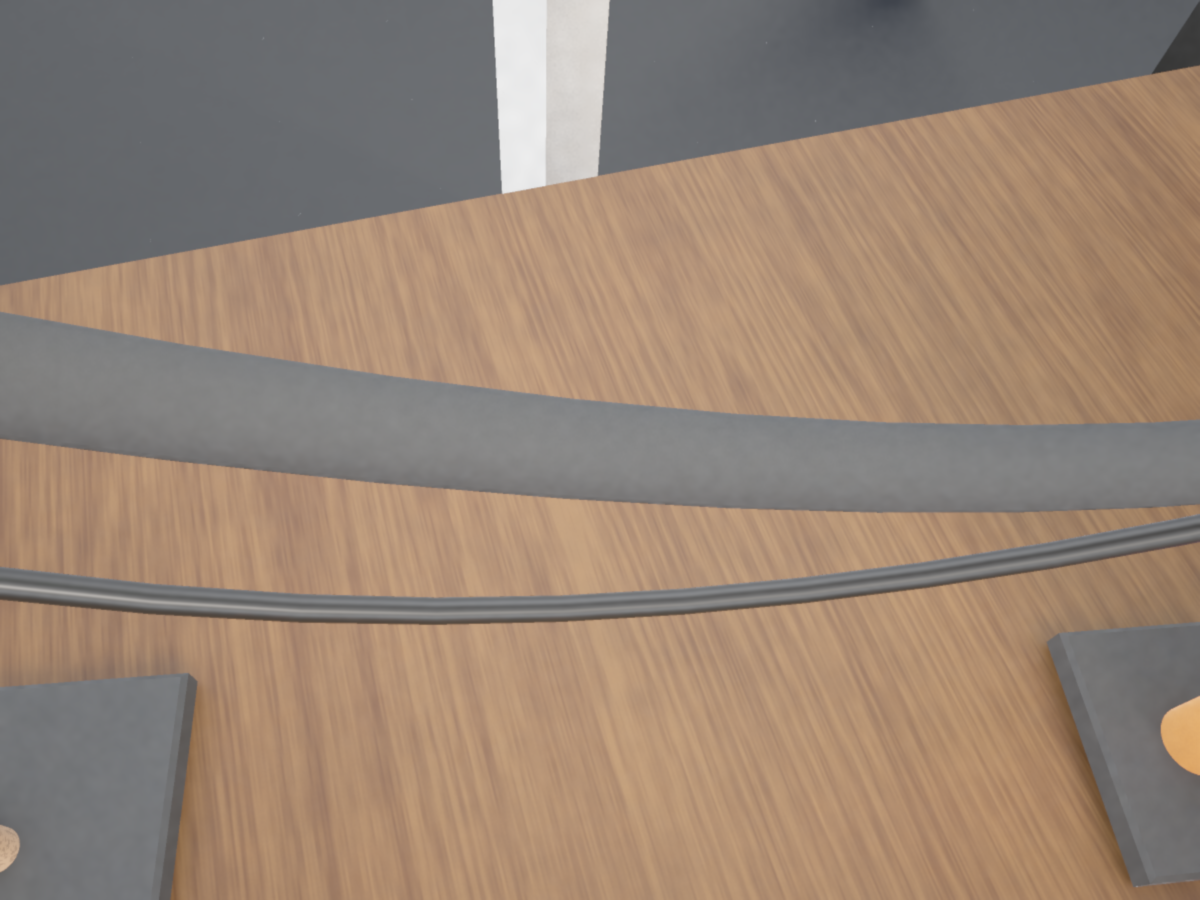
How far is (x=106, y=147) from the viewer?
159.3 centimetres

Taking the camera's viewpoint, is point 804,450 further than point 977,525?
No

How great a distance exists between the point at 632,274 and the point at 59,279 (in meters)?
0.288

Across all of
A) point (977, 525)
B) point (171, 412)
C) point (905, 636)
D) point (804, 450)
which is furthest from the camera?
point (977, 525)

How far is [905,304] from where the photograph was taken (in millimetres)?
484

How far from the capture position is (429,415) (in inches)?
4.31

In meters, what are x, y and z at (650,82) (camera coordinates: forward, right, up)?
(1.759, 0.096, 0.700)

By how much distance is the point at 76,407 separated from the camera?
3.75 inches

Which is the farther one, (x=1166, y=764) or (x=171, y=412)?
(x=1166, y=764)

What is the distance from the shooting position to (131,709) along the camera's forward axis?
34.2cm

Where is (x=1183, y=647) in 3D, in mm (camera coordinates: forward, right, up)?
(378, 239, -81)

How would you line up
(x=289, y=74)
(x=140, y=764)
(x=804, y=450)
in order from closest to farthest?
(x=804, y=450), (x=140, y=764), (x=289, y=74)

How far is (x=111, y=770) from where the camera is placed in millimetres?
331

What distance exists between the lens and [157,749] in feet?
1.101

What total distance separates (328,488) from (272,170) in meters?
1.351

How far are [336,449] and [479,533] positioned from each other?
0.985 ft

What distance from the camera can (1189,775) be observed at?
1.152 feet

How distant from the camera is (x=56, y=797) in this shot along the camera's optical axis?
1.068ft

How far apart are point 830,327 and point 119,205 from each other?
4.707 feet

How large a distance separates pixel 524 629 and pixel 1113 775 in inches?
9.20

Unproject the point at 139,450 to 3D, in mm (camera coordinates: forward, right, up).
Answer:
(101, -50, 0)

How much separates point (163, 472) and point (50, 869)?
6.45 inches
